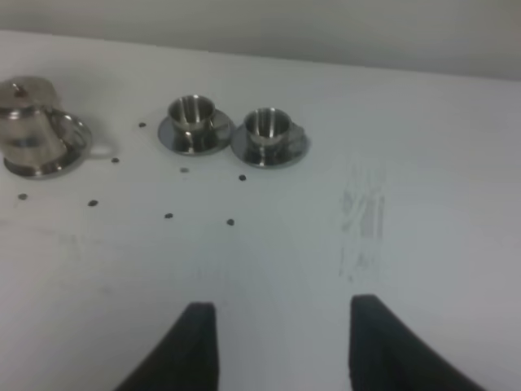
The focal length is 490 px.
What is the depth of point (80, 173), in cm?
57.8
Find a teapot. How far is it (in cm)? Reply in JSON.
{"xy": [28, 125], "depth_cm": 52.7}
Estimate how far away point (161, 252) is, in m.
0.494
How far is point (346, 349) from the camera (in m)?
0.421
